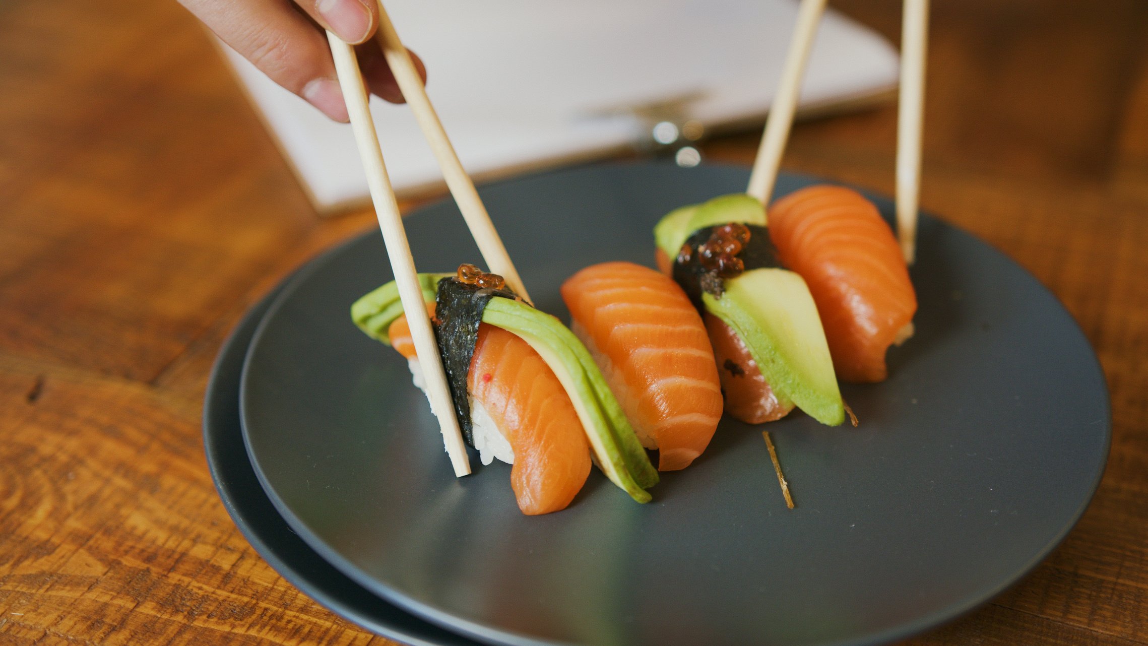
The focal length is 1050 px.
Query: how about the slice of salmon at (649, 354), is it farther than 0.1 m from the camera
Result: Yes
